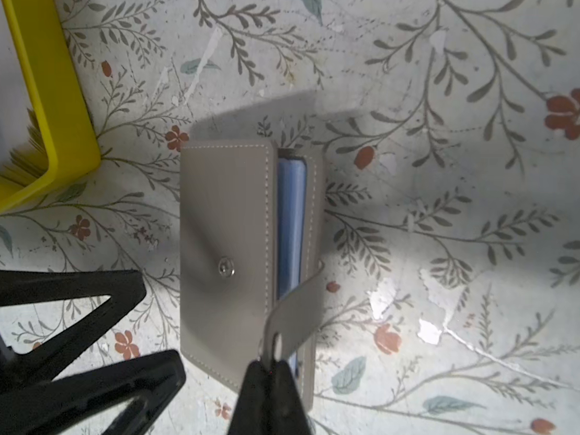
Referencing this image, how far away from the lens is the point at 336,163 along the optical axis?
16.8 cm

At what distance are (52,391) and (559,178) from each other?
0.621 ft

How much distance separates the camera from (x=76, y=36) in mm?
201

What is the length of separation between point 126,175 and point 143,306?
7.4 cm

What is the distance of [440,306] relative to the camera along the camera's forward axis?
0.164 m

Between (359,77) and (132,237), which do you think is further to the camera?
(132,237)

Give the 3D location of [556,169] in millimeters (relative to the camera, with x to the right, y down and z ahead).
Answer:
(105, -19, 144)

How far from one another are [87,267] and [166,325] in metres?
0.065

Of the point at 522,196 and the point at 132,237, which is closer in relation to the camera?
the point at 522,196

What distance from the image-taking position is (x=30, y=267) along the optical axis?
0.236 m

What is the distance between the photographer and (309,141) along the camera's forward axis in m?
0.170

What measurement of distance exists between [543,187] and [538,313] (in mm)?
49

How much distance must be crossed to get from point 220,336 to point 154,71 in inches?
5.42

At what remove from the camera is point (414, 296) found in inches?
6.56

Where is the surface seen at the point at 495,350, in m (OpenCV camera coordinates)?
(0.087, 0.052, 0.161)

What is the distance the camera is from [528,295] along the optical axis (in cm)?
15.4

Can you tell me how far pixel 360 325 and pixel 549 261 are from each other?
8.3cm

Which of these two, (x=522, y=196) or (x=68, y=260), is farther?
(x=68, y=260)

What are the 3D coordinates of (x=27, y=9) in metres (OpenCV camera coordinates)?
(-0.142, -0.106, 0.173)

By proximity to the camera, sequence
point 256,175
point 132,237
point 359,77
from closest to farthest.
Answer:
point 256,175
point 359,77
point 132,237

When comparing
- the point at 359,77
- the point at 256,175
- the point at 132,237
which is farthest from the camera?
the point at 132,237

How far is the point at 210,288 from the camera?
161 mm

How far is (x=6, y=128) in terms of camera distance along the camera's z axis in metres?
0.169
